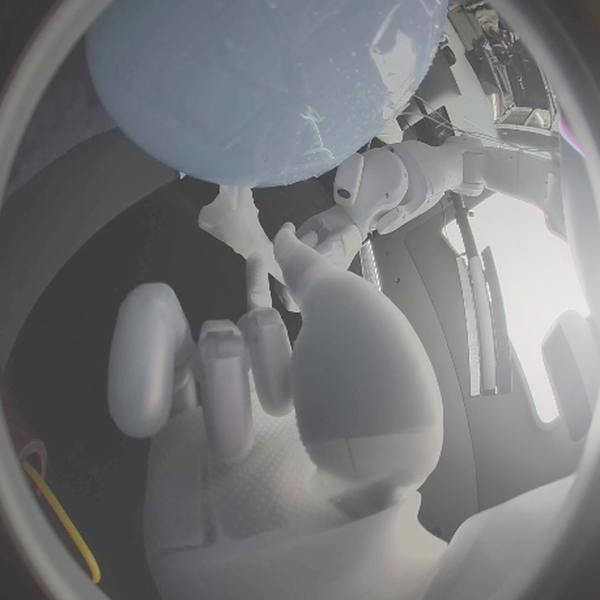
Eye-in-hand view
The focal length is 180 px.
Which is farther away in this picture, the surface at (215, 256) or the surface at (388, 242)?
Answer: the surface at (388, 242)
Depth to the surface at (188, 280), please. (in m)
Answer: approx. 0.55 m
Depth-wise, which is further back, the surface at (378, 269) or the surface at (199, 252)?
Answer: the surface at (378, 269)
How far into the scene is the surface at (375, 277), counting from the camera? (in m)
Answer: approx. 2.23 m
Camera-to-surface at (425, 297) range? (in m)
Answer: approx. 1.49 m
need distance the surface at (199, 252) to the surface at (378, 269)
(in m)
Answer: approx. 2.23 m
